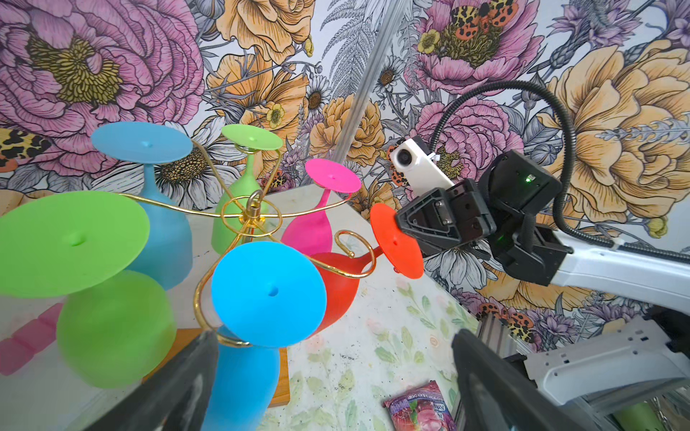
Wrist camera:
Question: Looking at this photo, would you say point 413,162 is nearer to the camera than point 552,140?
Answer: Yes.

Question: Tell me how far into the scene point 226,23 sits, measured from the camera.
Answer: From the viewpoint of this photo, point 226,23 is 47.0cm away.

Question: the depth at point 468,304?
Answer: Point 468,304 lies at roughly 82.6cm from the camera.

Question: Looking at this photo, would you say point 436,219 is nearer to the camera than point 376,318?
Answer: Yes.

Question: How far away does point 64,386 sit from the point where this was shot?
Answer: The distance from the camera to point 64,386 is 33.3cm.

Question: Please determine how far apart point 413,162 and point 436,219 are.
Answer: Straight-line distance, point 413,162 to point 436,219: 7.8cm.

